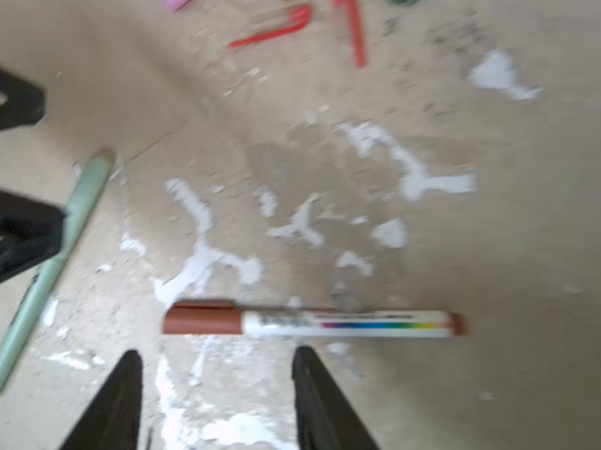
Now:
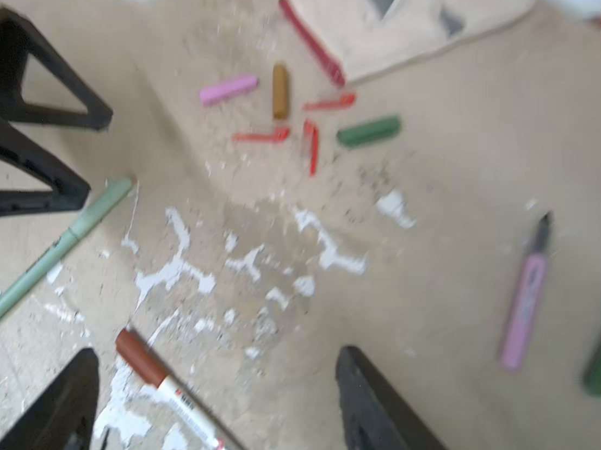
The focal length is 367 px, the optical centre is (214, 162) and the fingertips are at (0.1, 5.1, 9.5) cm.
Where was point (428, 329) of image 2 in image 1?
[591, 248]
